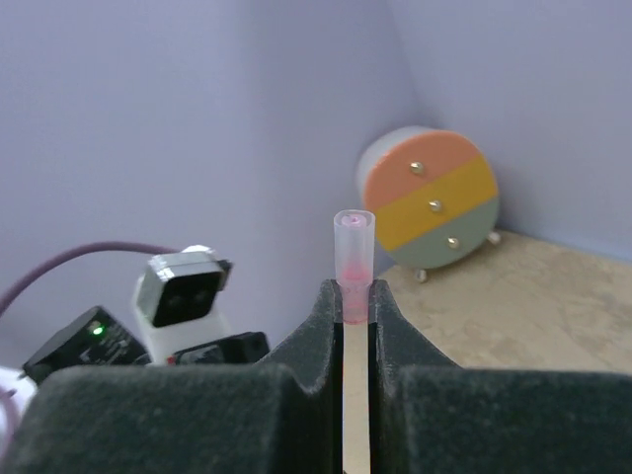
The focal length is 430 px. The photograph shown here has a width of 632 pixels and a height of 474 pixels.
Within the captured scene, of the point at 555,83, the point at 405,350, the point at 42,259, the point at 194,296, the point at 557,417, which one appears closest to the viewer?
the point at 557,417

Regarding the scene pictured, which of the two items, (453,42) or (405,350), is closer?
(405,350)

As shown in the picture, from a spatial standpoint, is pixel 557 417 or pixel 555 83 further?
pixel 555 83

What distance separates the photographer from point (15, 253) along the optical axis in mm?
688

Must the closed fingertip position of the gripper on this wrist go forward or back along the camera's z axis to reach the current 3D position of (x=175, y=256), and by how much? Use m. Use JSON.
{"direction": "forward", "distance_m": 0.133}

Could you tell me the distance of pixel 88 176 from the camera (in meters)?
0.70

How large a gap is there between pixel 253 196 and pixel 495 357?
19.50 inches

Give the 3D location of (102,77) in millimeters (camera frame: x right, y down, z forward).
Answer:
(-323, -242, 683)

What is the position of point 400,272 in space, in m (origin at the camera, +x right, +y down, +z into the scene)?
(0.172, 0.071, 0.853)

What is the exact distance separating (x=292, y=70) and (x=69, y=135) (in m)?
0.37

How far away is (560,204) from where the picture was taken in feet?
2.25

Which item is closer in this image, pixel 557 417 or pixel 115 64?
pixel 557 417

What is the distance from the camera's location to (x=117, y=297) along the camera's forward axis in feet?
2.44

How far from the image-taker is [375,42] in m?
0.82

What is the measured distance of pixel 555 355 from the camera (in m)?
0.52

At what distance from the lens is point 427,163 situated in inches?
27.44

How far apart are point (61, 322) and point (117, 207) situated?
20.2 cm

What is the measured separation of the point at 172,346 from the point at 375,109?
0.69 metres

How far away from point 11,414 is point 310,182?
0.59 m

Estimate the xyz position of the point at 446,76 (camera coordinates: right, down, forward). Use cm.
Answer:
(24.3, -29.8, 77.1)

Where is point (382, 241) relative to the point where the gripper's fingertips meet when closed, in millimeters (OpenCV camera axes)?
(103, -10, 594)

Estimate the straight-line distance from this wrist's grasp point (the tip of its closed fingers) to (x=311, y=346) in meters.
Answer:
0.06

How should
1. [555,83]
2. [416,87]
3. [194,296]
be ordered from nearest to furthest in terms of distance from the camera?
[194,296] < [555,83] < [416,87]

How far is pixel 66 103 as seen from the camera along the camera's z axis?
0.68 metres

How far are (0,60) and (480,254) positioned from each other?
812 millimetres

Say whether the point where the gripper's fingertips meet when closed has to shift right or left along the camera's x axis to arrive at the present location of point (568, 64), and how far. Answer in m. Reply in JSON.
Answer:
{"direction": "right", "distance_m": 0.331}

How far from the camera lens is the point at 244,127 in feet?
2.53
